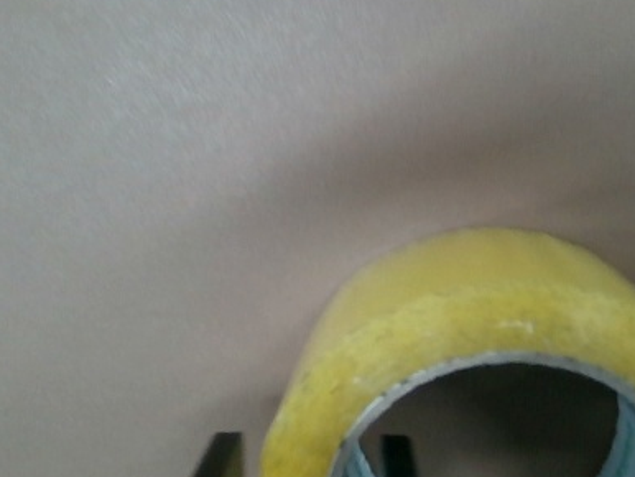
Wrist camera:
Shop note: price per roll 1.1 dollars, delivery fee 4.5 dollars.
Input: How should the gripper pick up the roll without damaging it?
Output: Grip it gently across its wall or outer sides so the ring isn't crushed.
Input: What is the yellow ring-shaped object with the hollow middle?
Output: A roll of tape
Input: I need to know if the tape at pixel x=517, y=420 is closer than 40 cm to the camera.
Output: yes
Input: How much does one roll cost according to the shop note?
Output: 1.1 dollars
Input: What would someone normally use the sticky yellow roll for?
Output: It is normally used for sealing boxes or sticking things together.
